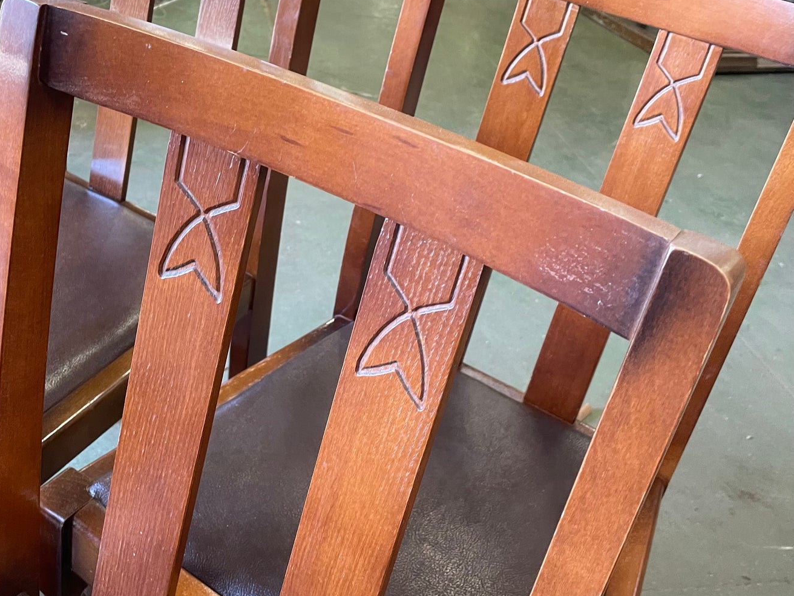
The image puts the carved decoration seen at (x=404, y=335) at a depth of twenty-eight inches.
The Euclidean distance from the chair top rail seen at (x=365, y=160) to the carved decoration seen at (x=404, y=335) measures four inches.
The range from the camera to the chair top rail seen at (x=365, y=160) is twenty-seven inches.
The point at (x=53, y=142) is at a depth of thirty inches.
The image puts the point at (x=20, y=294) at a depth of thirty-one inches.
